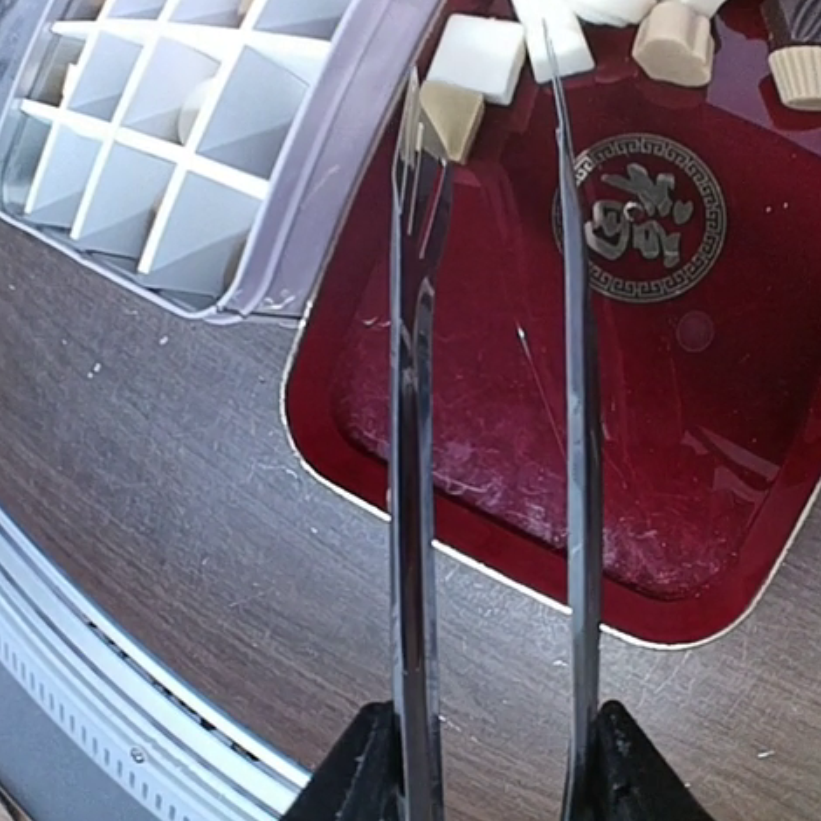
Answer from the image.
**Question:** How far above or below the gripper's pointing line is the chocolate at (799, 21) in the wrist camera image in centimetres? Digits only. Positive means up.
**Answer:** 14.2

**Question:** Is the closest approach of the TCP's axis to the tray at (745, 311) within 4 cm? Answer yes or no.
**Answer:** No

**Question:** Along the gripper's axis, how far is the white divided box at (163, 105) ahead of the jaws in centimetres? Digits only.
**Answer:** 14.9

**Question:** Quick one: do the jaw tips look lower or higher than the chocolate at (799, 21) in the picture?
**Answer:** Lower

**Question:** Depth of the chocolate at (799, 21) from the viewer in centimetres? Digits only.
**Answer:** 13.8

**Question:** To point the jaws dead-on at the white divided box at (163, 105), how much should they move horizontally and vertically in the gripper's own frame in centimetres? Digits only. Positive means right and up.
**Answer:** -12.3, 12.0

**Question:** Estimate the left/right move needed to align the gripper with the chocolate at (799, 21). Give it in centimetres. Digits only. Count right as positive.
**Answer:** 9.5

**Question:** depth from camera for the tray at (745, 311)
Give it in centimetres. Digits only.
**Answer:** 16.9

